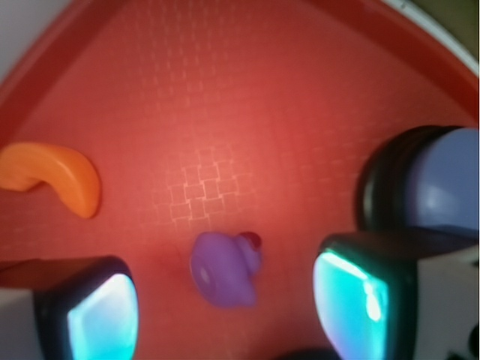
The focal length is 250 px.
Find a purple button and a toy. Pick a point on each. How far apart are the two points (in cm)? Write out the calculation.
Purple button: pixel (442, 187), depth ≈ 9.0 cm
Toy: pixel (225, 268), depth ≈ 9.5 cm
Difference across the image ≈ 9.1 cm
Depth difference = 9.5 - 9.0 = 0.5 cm
Straight-line distance = sqrt(difference across the image^2 + depth difference^2) = sqrt(9.1^2 + 0.5^2) = 9.1 cm
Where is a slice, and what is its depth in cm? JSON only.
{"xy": [57, 176], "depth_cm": 11.6}
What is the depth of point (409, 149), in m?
0.106
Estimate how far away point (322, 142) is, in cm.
13.1
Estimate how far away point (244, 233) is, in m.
0.109
